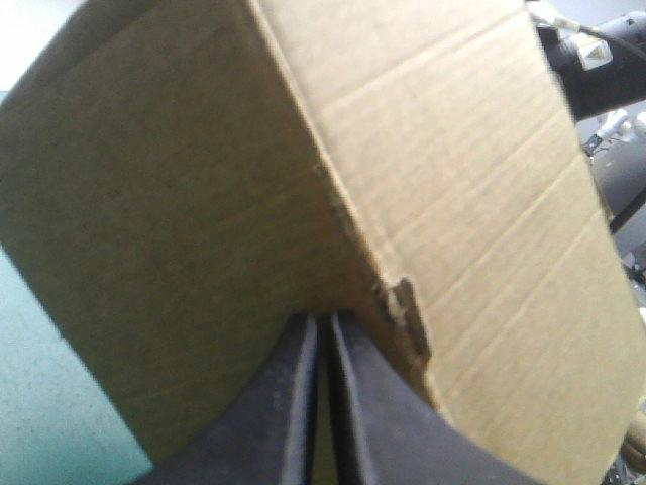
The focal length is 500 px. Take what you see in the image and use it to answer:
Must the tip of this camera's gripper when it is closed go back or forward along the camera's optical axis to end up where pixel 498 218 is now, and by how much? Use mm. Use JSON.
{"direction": "forward", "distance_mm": 30}

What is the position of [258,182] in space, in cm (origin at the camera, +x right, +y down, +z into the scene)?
(-1.4, -0.8, 11.5)

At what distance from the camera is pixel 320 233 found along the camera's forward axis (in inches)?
4.46

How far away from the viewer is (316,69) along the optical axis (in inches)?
4.40

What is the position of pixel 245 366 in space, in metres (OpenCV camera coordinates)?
(-0.020, 0.040, 0.135)

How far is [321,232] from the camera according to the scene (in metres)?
0.113

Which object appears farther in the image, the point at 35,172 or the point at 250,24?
the point at 35,172

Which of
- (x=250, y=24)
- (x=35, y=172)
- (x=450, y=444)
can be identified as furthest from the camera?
(x=35, y=172)

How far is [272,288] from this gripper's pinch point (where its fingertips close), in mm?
19

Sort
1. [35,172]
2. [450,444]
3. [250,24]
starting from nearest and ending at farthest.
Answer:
[450,444]
[250,24]
[35,172]

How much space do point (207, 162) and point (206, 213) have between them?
0.013 meters

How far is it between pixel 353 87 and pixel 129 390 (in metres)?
0.118

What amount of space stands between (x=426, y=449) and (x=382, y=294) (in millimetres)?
49

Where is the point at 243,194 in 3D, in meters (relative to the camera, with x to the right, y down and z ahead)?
(-0.018, -0.005, 0.118)

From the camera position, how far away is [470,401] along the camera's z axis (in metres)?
0.130

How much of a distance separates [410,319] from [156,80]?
0.081m

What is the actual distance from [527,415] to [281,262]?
88mm

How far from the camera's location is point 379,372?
0.088 meters

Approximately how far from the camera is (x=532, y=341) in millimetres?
153

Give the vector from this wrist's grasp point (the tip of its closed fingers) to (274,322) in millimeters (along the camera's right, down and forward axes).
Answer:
(-13, -5, 7)

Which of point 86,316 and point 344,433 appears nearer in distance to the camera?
point 344,433

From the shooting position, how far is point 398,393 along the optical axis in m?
0.081

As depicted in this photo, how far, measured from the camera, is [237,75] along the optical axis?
4.26 inches

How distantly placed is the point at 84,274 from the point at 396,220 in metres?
0.095

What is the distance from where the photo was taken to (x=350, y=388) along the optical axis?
8.3cm

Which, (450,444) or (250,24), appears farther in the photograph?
(250,24)

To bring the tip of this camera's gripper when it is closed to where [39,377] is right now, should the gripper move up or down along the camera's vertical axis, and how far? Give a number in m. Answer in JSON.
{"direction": "down", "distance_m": 0.078}
